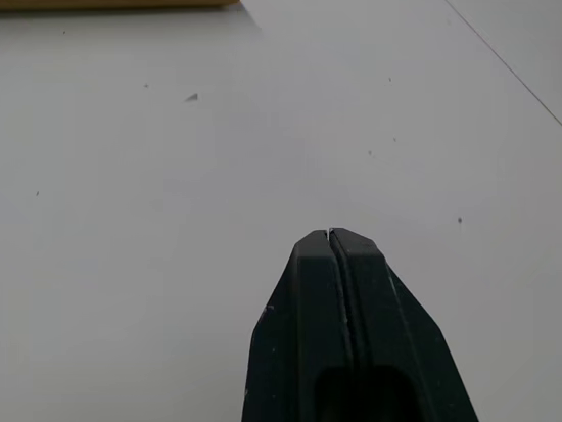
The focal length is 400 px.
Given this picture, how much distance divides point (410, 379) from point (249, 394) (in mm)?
23

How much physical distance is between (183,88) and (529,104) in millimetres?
219

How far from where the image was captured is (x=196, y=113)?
0.18 metres

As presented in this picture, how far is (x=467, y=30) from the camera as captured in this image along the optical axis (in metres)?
0.29

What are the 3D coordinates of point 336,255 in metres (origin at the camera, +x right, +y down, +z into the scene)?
(0.011, 0.009, 0.077)

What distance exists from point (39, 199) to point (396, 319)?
0.13 m

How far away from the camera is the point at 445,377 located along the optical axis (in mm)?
57

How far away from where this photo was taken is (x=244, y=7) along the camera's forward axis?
229 millimetres

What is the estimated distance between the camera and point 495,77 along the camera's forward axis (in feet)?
0.87

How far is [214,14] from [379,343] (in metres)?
0.21

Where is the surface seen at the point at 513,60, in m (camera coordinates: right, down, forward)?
(0.168, -0.108, 0.283)

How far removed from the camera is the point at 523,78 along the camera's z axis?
0.889 feet

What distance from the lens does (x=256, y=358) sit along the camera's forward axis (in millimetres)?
62

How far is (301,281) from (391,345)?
18 millimetres

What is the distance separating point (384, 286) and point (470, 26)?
302 mm

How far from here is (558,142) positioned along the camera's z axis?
240 mm

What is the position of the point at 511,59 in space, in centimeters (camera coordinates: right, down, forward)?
(16.6, -10.9, 28.3)

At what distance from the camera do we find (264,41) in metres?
0.22
